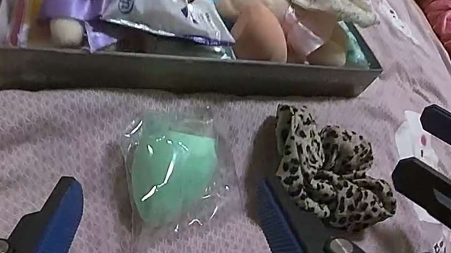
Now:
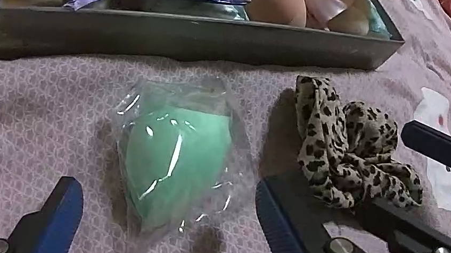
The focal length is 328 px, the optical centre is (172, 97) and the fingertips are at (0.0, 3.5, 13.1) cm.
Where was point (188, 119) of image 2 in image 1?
[181, 140]
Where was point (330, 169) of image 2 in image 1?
[305, 183]
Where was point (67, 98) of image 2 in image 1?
[83, 123]
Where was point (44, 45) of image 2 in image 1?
[64, 79]
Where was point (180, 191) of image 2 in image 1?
[175, 197]
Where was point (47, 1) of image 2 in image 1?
[67, 44]
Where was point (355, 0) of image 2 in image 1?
[332, 35]
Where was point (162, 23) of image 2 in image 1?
[161, 63]
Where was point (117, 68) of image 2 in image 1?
[124, 99]
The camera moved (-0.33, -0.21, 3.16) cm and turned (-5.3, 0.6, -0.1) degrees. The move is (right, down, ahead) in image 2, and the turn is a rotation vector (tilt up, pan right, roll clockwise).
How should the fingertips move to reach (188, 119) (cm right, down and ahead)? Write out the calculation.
Same point in image 1: (181, 140)
Lens distortion: small
Without the rotation = (181, 140) rotated by (5.3, -0.6, 0.1) degrees = (177, 109)
Shift in x = 177 − 188 = -11 px
Pixels from centre = 177 − 172 = 5 px
Depth = (focal length × move right − pixels from centre × move ahead) / shift = (328 × (-0.33) − 5 × 3.16) / (-11) = (-108.24 − 15.8) / (-11) = -124.04 / (-11) = 11.3 cm
Right of the camera = (x − centre x) × depth / focal length = (188 − 172) × 11.3 / 328 = 0.6 cm
Down from the camera = (y − centre y) × depth / focal length = (119 − 97) × 11.3 / 328 = 0.8 cm
Offset = (right, down, depth) − fingertips = (0.6, 0.8, 11.3) − (0.0, 3.5, 13.1) = (0.6, -2.7, -1.8) cm
Would the fingertips close on that exact spot? no
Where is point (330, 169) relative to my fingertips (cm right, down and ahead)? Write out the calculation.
Same point in image 1: (305, 183)
Lens distortion: too large to triangulate
Depth by eye ≈ 14.2 cm
Right of the camera ≈ 7.6 cm
Down from the camera ≈ 3.5 cm
Offset = (right, down, depth) − fingertips = (7.6, 3.5, 14.2) − (0.0, 3.5, 13.1) = (7.6, 0.0, 1.1) cm
Would the fingertips close on that exact spot? no
